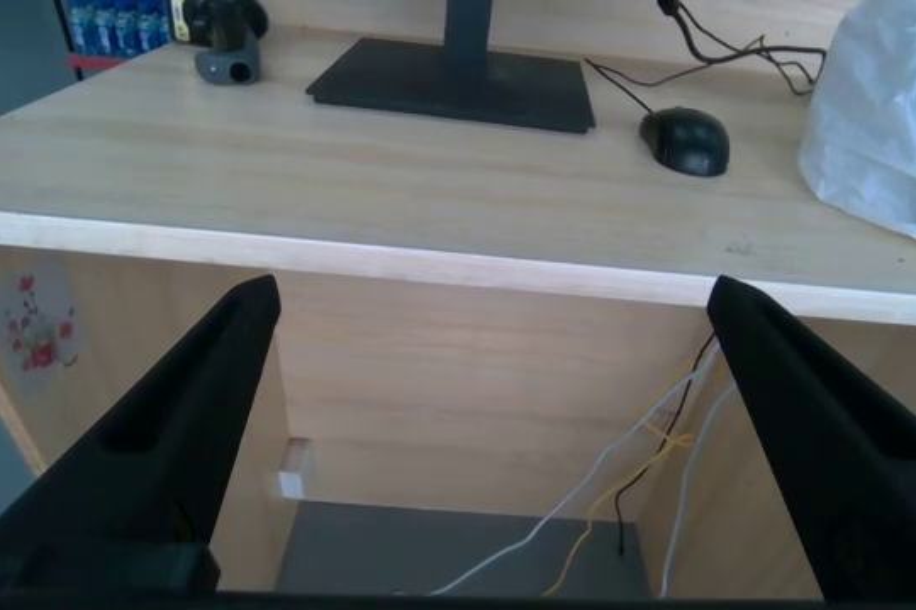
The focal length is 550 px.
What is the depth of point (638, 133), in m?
0.43
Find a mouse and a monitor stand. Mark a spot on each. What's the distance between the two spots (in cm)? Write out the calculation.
Mouse: at (686, 136), depth ≈ 36.8 cm
Monitor stand: at (452, 82), depth ≈ 45.5 cm
Difference across the image ≈ 17.4 cm
Depth difference = 45.5 − 36.8 = 8.7 cm
Straight-line distance = √(difference across the image² + depth difference²) = √(17.4² + 8.7²) = 19.5 cm
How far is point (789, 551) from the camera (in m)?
0.68
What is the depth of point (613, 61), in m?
0.61
